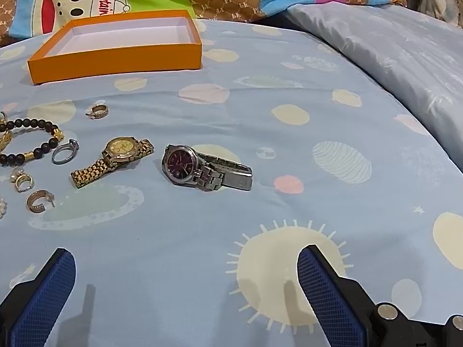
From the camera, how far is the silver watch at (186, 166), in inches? Around 7.4 in.
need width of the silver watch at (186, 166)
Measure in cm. Around 2.3 cm.
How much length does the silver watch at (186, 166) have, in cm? Around 5.9 cm.
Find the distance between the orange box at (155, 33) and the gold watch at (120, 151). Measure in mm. Around 323 mm.
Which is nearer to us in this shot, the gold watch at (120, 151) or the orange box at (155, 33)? The gold watch.
